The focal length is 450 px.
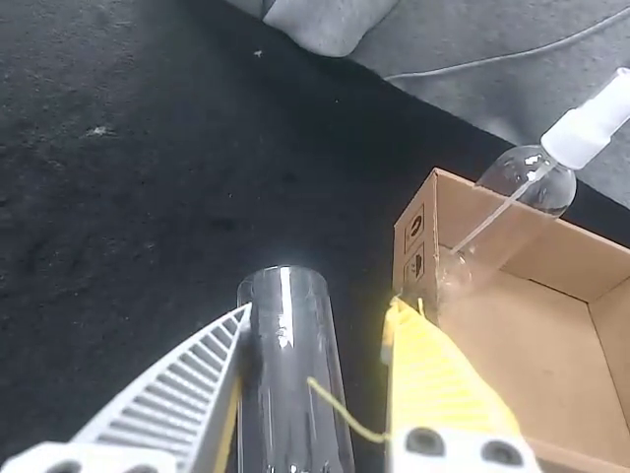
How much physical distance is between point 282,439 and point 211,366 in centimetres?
7.1

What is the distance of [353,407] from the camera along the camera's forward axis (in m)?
0.22

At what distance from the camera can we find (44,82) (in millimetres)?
280

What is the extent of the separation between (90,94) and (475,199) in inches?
9.78

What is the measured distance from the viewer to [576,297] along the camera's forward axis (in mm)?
315

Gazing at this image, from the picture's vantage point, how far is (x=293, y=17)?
386mm

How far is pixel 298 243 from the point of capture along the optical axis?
0.883ft

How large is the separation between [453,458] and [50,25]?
36.5 cm

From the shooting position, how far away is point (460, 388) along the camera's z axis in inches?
3.81

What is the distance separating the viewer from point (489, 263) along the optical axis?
0.863 feet

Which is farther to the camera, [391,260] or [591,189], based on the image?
[591,189]

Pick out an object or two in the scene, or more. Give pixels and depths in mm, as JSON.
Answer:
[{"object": "open bottle", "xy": [290, 385], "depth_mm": 173}, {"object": "spray bottle", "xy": [532, 177], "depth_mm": 225}, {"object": "box", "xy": [512, 336], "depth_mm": 278}]

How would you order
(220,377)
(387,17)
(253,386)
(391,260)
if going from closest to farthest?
(220,377) < (253,386) < (391,260) < (387,17)

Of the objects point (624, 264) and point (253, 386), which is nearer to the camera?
point (253, 386)

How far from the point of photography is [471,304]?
0.28 m

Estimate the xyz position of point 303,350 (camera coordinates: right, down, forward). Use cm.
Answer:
(-0.1, 4.8, 18.2)

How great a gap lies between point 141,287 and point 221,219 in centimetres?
6.3

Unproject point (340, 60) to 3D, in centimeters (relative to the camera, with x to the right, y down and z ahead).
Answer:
(3.3, -16.3, 42.7)
